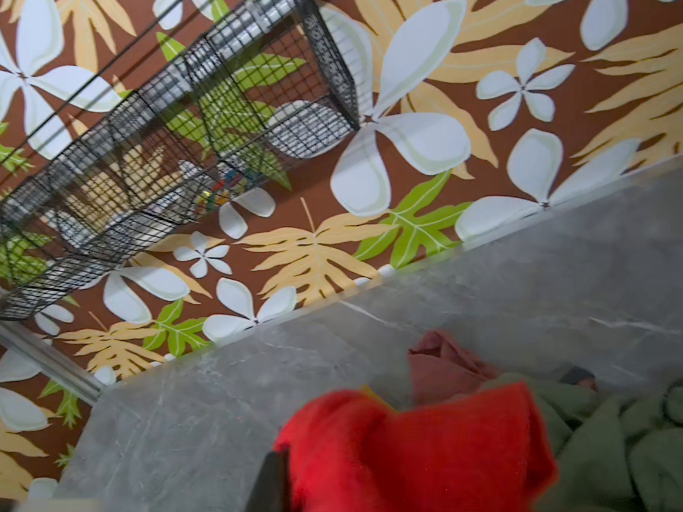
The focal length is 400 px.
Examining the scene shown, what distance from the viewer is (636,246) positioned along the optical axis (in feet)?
1.548

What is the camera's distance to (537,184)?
569 mm

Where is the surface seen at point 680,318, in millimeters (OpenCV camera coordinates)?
(305, 52, 407)

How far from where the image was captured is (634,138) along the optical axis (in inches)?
20.89

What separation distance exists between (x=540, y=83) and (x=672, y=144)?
0.616 feet

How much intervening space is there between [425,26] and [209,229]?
398mm

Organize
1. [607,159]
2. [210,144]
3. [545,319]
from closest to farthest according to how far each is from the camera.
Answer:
[545,319]
[210,144]
[607,159]

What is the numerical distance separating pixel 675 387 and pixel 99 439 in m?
0.862

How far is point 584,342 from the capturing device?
0.432m

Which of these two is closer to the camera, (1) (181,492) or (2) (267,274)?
(1) (181,492)

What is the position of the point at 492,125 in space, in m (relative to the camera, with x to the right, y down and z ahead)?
(0.182, -0.152, 0.516)

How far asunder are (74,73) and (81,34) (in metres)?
0.050

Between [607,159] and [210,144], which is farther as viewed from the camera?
[607,159]

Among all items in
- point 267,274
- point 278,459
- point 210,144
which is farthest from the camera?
point 267,274

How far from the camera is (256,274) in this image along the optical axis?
2.207ft

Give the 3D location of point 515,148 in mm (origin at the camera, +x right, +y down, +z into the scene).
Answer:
(216, -129, 536)

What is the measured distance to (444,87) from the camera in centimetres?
48.6

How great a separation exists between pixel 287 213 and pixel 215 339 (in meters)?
0.336

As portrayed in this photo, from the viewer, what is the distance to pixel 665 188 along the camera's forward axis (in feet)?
1.652

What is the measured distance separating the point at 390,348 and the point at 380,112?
0.286 meters

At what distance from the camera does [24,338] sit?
76.7 centimetres

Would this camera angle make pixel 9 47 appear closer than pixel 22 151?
Yes

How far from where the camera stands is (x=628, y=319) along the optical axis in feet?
1.400
